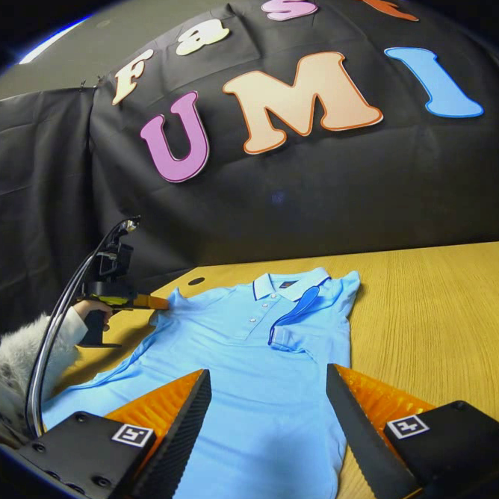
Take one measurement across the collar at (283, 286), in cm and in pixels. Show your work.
Physical size ≈ 15.0 cm
Opposite edges: (252, 290), (321, 282)
Size in pixels = √((321 − 252)² + (290 − 282)²) = 69 px
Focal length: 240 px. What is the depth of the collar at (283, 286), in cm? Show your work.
Depth = focal length × physical size ÷ size in pixels = 240 × 15.0 ÷ 69 = 52.2 cm
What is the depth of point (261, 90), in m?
0.466
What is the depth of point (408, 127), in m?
0.382
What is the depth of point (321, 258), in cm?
62.1
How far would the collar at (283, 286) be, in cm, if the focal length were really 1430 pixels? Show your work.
Depth = focal length × physical size ÷ size in pixels = 1430 × 15.0 ÷ 69 = 310.9 cm
